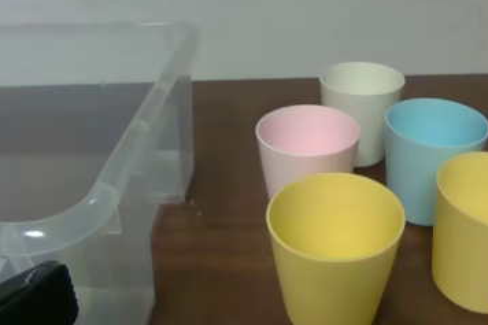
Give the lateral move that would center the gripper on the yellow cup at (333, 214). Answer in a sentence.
Lining my fingers up with the yellow cup at (333, 214) takes a sideways move of 3.3 cm right.

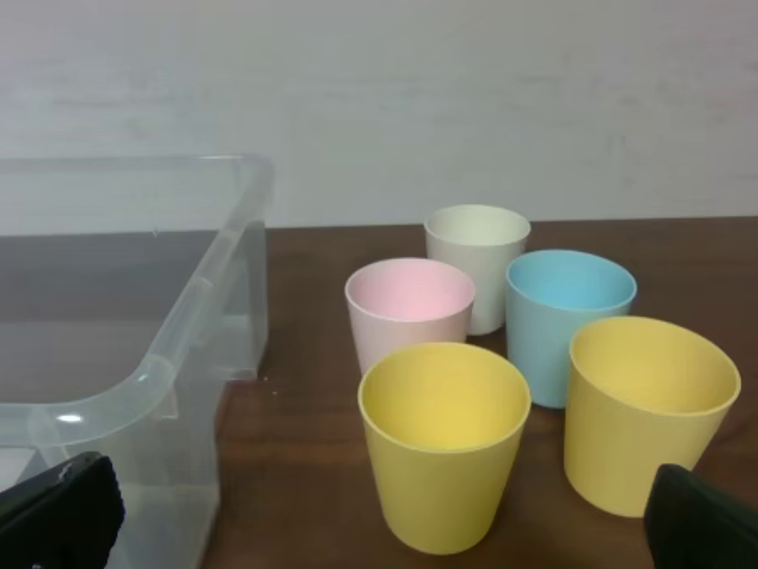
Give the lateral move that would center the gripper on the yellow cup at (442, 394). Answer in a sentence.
Lining my fingers up with the yellow cup at (442, 394) takes a sideways move of 3.3 cm right.

